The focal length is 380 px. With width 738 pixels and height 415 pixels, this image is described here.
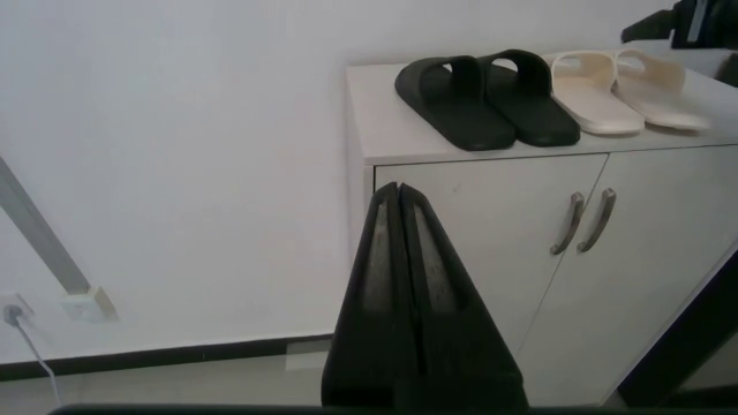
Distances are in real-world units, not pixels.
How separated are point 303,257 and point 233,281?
0.15 m

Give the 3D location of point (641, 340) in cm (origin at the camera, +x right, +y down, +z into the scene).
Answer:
(43.1, 20.3, 58.4)

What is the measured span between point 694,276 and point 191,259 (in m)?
0.78

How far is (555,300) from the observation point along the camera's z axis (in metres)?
0.49

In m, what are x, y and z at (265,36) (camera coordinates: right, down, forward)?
(-0.131, -0.228, 0.491)

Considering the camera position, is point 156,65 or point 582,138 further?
point 156,65

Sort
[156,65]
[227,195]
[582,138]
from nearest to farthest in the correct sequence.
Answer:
[582,138] < [156,65] < [227,195]

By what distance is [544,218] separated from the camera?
0.39 m

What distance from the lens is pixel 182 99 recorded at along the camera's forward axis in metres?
0.52

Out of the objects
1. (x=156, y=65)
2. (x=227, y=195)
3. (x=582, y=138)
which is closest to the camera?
(x=582, y=138)

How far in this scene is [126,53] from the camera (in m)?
0.48

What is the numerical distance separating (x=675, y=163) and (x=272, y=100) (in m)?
0.48

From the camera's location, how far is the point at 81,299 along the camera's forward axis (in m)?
0.69

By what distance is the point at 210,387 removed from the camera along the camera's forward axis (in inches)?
32.94

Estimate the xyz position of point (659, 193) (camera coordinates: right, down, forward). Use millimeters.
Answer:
(306, -19, 390)

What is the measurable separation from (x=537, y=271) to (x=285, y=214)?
0.41 m

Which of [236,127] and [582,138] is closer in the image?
[582,138]

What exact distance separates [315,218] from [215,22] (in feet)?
1.08

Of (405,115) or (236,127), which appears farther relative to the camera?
(236,127)

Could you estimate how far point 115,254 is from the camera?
0.66 metres

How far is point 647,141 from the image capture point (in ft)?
1.15

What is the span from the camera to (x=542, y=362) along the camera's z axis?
60.0cm

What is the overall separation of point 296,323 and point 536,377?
49.0cm
